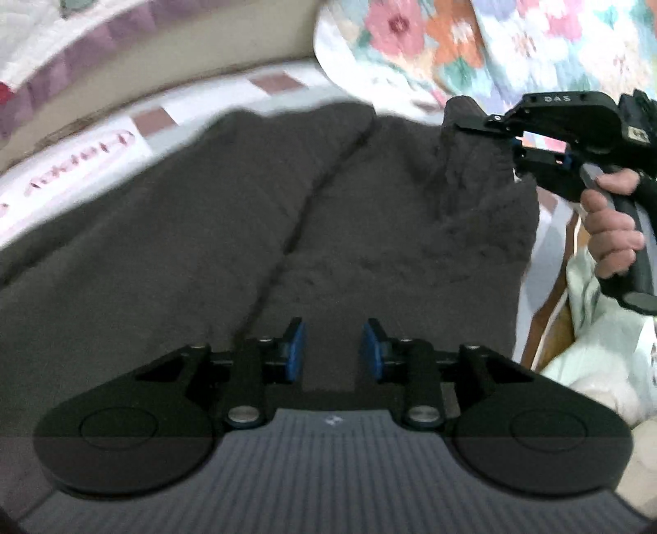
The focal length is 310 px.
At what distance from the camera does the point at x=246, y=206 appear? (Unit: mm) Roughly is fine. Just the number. 234
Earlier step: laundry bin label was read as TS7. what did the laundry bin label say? TS7
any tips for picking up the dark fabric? Pinch an edge and lift gently
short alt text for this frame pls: A dark cloth item lies on patterned bedding, with a hand-held gripper at its upper right corner.
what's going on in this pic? Someone is using a black hand-held gripper on the edge of a dark piece of fabric spread over patterned bedding, seen from above a second gripper.
